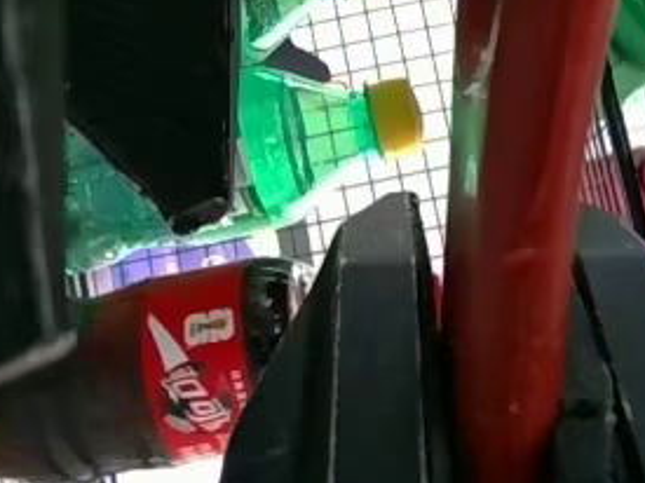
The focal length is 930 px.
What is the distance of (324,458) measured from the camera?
0.063 meters

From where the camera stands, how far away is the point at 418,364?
6.8 centimetres

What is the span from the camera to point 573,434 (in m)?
0.064

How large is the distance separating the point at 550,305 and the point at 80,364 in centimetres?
25.0

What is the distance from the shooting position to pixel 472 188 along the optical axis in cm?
6.0

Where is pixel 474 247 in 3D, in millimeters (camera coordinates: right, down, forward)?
(10, 0, 61)

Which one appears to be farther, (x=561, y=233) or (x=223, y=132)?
(x=223, y=132)

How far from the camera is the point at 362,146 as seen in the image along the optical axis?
1.108ft

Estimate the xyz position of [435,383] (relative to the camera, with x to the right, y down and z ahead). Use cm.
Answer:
(0.8, 1.0, 6.9)

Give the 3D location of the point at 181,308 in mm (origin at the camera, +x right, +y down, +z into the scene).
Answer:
(-43, 20, 289)

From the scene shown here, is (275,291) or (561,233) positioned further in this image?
(275,291)

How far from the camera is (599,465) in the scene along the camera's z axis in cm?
6.2

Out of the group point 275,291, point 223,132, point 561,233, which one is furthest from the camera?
point 275,291

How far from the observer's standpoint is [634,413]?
0.209ft

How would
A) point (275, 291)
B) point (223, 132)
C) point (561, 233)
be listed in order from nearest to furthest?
point (561, 233)
point (223, 132)
point (275, 291)

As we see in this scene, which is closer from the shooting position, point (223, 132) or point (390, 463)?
point (390, 463)

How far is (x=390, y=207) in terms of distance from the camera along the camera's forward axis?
8.6 cm

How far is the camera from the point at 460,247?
6.3 cm

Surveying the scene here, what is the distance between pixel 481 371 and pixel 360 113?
279 millimetres

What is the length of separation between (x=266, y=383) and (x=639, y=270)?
0.031m

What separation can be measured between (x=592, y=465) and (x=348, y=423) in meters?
0.016
